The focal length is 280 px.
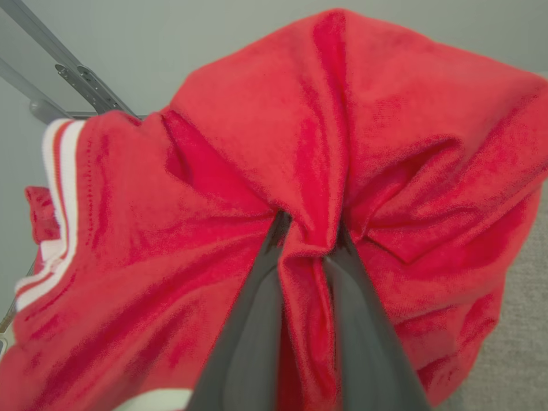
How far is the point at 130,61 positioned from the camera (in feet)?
2.00

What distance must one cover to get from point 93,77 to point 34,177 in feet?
0.85

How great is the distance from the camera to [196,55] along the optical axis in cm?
55.1

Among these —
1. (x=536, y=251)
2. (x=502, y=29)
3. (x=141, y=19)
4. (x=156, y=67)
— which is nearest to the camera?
(x=536, y=251)

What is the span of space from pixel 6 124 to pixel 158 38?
339 mm

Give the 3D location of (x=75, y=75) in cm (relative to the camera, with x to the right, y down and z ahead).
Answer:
(-44.6, -29.5, 64.9)

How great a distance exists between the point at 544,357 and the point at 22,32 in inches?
33.75

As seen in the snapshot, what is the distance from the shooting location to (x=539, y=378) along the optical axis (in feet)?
0.32

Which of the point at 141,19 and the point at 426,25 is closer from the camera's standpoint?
the point at 426,25

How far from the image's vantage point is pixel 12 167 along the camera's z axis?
57.4cm

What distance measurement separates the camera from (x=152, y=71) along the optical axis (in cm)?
62.1

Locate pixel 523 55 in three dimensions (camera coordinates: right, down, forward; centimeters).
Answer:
(38.3, -23.1, 37.9)

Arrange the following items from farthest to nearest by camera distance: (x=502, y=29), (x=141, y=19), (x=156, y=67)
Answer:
(x=156, y=67)
(x=141, y=19)
(x=502, y=29)

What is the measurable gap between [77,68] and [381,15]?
65.2cm

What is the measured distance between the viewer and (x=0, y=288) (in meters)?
0.57

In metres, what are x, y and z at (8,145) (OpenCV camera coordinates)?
(-0.514, -0.117, 0.564)

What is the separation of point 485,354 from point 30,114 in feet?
2.62

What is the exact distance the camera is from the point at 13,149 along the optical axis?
0.57 metres

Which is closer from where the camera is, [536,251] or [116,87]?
[536,251]

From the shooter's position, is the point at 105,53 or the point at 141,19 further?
the point at 105,53

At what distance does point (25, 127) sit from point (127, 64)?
23.9cm

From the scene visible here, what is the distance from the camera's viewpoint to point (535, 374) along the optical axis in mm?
97

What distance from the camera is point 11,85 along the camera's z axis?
1.829ft
